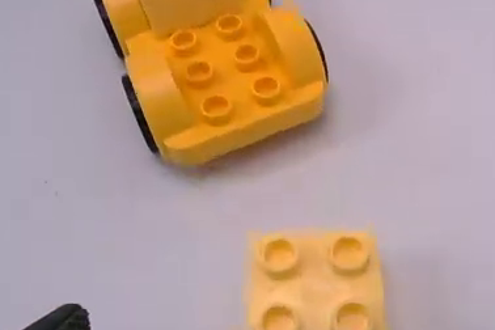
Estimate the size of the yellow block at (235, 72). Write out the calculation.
Real span: about 5.6 cm
Endpoints: (141, 109), (315, 42)
Span in the image = sqrt((315 - 141)^2 + (109 - 42)^2) = 186 px
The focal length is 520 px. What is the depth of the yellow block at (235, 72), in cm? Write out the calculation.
Depth = focal length * real span / span in the image = 520 * 5.6 / 186 = 15.7 cm
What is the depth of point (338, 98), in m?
0.184
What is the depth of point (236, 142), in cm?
15.5
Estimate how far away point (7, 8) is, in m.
0.225
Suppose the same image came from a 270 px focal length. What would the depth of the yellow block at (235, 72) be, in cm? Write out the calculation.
Depth = focal length * real span / span in the image = 270 * 5.6 / 186 = 8.1 cm
